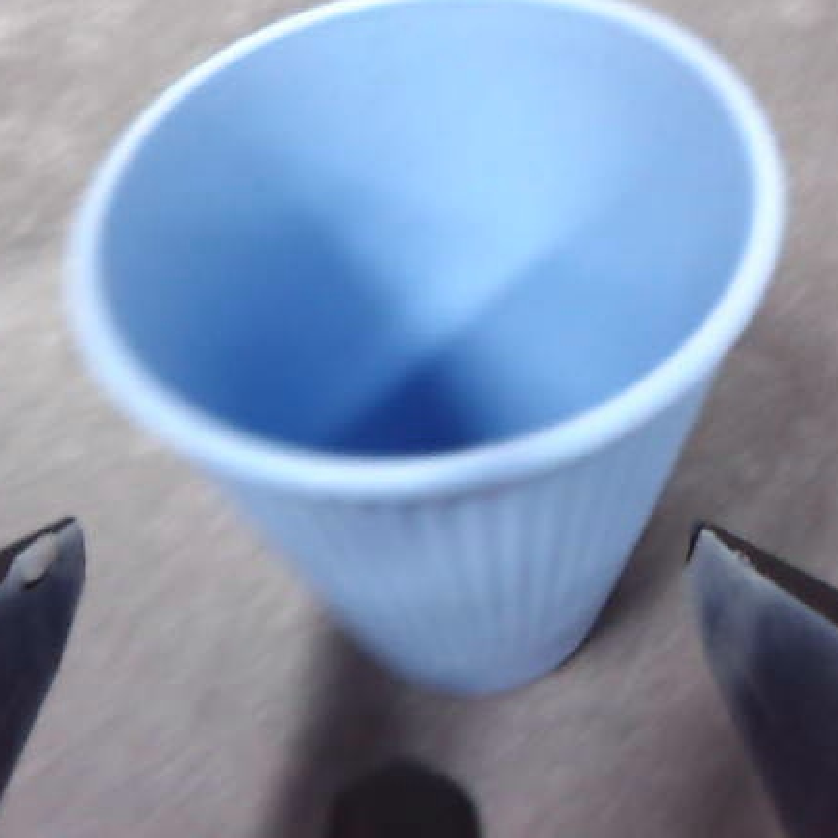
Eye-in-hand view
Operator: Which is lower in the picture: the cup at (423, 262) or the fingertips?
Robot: The fingertips.
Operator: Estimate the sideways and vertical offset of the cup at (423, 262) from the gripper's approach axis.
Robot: Right: 0.3 inches and up: 1.3 inches.
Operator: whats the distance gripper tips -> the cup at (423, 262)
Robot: About 2.2 inches.
